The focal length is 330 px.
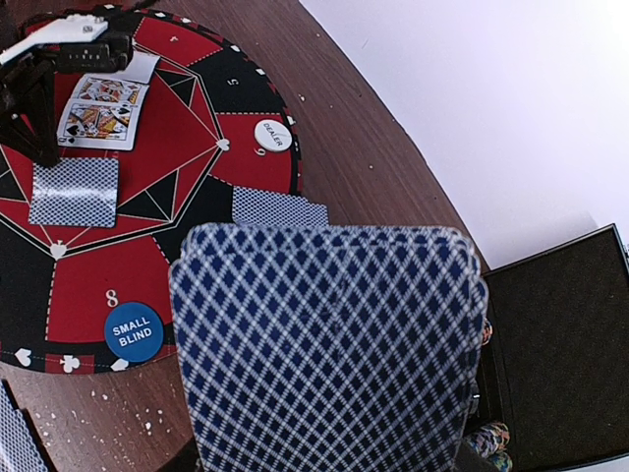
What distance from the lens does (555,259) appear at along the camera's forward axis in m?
0.36

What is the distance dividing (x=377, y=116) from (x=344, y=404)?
0.52 meters

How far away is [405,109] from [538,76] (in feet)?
0.78

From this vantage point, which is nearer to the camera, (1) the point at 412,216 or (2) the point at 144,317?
(2) the point at 144,317

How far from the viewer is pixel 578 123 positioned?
1.141ft

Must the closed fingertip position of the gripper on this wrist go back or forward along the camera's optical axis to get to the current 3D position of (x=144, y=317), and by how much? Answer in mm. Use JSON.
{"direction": "forward", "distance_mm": 144}

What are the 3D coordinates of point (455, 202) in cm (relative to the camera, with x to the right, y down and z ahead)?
(22.9, -5.2, 52.8)

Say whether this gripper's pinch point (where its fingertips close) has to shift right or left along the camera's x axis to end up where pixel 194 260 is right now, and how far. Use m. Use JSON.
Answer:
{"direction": "left", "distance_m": 0.023}

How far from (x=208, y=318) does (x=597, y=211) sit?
520 mm

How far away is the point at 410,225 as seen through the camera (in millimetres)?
445

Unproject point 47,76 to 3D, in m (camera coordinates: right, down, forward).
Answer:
(-0.201, -0.116, 0.171)

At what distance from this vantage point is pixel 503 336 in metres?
0.38

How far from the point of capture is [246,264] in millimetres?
57

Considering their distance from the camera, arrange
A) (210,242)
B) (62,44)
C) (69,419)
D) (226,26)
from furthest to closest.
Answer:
(226,26), (69,419), (62,44), (210,242)

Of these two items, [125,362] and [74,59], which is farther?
[125,362]

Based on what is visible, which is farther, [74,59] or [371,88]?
[371,88]

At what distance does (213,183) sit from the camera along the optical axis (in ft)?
1.05

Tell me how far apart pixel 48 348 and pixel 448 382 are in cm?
27.4

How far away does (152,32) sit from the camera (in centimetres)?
36.3

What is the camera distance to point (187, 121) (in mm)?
336

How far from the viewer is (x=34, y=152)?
0.656 ft

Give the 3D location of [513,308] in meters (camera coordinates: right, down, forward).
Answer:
(0.258, 0.100, 0.383)

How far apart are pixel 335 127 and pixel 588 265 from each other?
1.285ft

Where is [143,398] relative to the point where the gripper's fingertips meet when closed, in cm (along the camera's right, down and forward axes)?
(-13.8, 7.4, 12.1)

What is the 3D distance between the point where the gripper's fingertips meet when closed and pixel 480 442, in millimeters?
330

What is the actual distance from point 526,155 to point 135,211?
50.6 centimetres

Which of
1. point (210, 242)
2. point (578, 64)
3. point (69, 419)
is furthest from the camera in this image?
point (578, 64)
